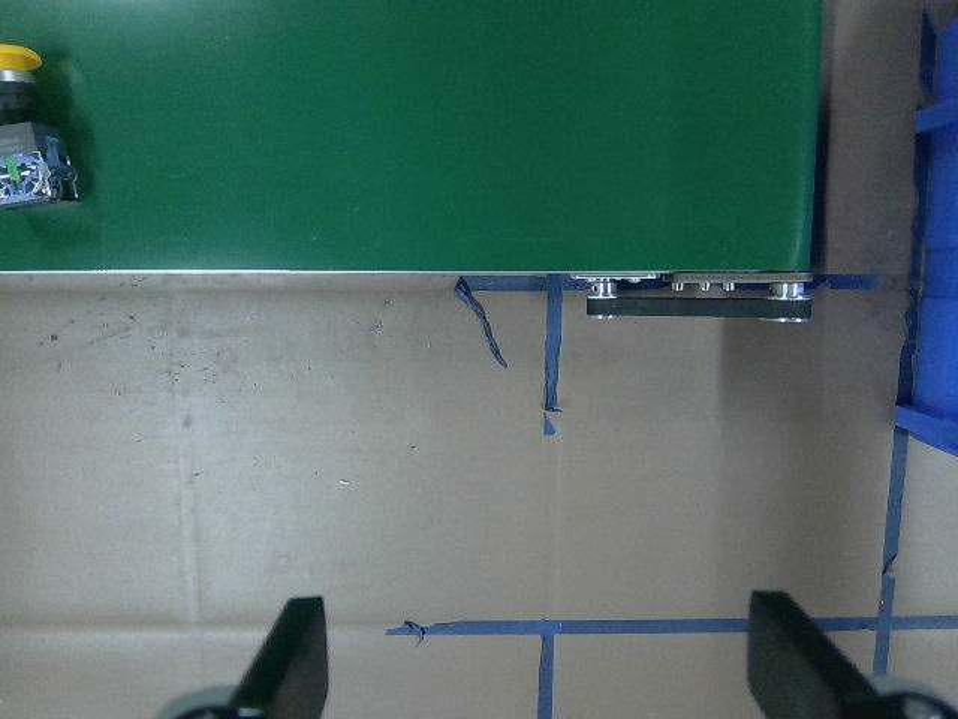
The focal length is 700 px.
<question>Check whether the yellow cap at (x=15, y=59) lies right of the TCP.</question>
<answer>Nope</answer>
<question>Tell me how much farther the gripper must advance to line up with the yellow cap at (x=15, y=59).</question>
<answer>The yellow cap at (x=15, y=59) is 0.220m ahead.</answer>
